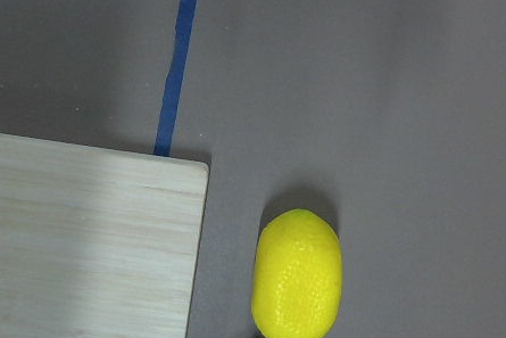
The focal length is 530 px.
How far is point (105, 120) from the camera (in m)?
0.323
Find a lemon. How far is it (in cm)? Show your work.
Pixel: (298, 266)
Opposite edges: (254, 277), (340, 284)
Apparent span = √((340 - 254)² + (284 - 277)²) = 86 px
Physical span ≈ 5.0 cm
Distance = focal length × physical span / apparent span = 530 × 5.0 / 86 = 30.8 cm
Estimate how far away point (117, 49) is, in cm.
31.9
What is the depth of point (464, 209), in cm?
34.3
